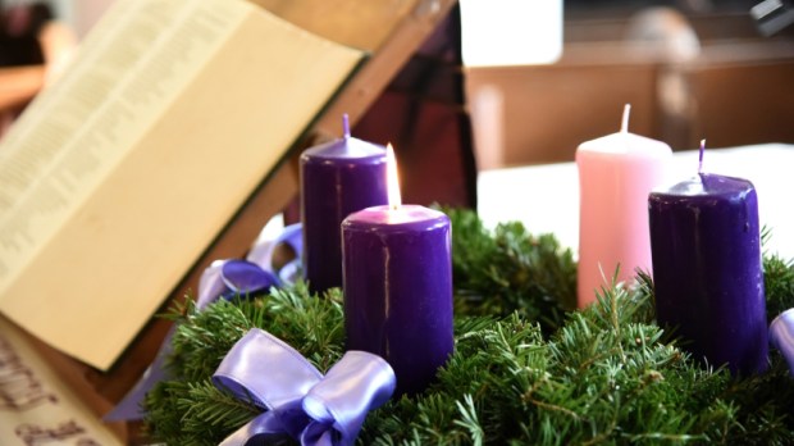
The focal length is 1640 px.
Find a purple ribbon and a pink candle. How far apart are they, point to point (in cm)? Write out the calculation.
Purple ribbon: pixel (210, 292), depth: about 105.5 cm
Pink candle: pixel (615, 205), depth: about 98.7 cm
Offset across the image: about 25.7 cm
Depth offset = 105.5 - 98.7 = 6.8 cm
Straight-line distance = sqrt(offset across the image^2 + depth offset^2) = sqrt(25.7^2 + 6.8^2) = 26.6 cm
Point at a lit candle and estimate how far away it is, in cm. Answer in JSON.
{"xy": [398, 287], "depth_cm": 86.6}
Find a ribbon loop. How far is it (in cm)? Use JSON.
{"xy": [265, 371], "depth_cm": 87.2}
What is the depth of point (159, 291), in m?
1.127
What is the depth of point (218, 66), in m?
1.187
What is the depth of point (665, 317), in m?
0.895
